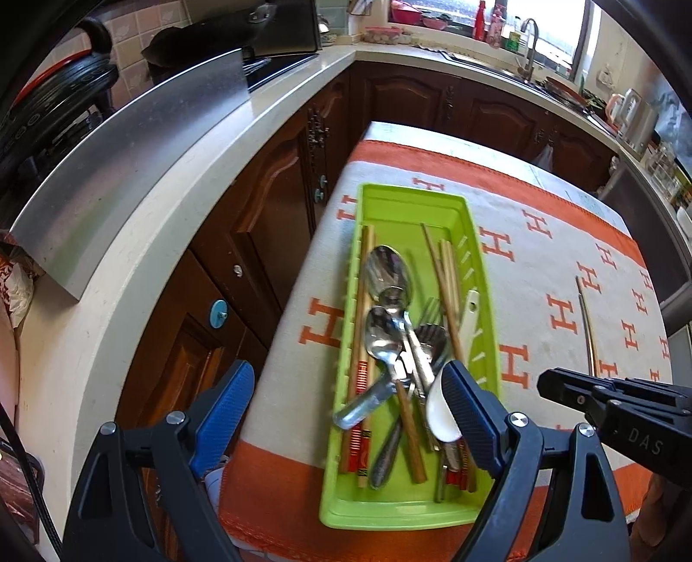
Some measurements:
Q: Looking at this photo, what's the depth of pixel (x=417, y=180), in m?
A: 0.339 m
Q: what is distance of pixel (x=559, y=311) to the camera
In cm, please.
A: 23.7 cm
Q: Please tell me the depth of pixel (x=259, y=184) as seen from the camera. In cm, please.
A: 35.6 cm
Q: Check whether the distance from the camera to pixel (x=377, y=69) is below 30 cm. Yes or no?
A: no
